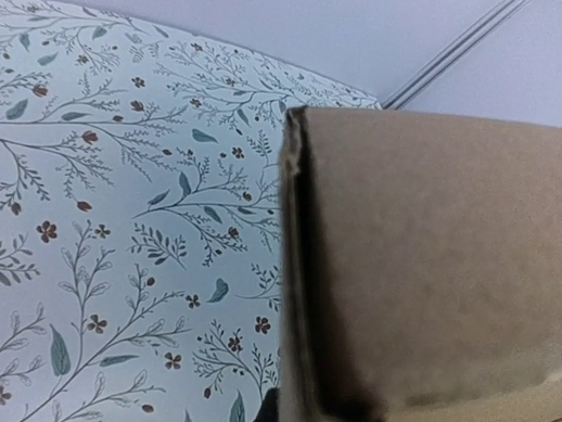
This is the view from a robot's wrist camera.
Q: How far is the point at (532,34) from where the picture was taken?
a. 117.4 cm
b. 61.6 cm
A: b
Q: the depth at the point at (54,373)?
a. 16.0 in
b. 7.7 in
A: b
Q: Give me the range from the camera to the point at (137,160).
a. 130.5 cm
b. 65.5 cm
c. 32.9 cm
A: c
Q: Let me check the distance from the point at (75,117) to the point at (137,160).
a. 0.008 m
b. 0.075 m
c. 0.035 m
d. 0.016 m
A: b
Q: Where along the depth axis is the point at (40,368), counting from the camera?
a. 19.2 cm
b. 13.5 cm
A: a
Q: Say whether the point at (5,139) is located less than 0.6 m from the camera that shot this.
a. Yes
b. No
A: a
